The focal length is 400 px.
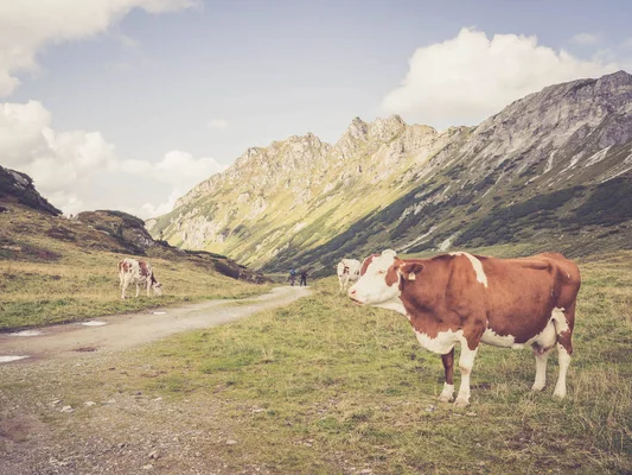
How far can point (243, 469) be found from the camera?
5776 millimetres

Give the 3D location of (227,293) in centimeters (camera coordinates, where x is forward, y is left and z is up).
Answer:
(4210, 944, -601)

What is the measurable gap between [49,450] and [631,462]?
28.4 ft

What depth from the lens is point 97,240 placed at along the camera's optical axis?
2390 inches

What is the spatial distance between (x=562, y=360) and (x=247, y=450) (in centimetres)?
688

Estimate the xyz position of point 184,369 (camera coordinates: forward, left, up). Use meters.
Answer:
(12.04, 4.00, -4.02)

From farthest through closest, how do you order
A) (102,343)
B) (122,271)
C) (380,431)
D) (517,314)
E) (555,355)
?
(122,271)
(102,343)
(555,355)
(517,314)
(380,431)

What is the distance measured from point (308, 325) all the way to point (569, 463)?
14.4 m

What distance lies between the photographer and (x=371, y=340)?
1529 centimetres

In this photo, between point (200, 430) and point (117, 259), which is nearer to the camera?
point (200, 430)

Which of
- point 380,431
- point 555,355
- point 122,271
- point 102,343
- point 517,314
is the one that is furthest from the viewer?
point 122,271

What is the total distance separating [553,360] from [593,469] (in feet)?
23.6

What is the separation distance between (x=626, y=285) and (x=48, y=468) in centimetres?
3194

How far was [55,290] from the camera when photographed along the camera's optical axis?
93.9 ft

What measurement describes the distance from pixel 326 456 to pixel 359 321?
13.8m

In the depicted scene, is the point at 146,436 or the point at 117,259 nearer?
the point at 146,436

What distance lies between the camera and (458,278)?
8.61 metres

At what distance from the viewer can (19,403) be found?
8704mm

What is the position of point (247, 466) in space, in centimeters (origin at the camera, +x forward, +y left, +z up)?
(590, 102, -340)

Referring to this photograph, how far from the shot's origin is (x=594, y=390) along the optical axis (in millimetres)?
8242

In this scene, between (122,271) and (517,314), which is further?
(122,271)

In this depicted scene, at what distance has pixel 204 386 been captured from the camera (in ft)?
33.7

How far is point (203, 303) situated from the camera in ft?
107
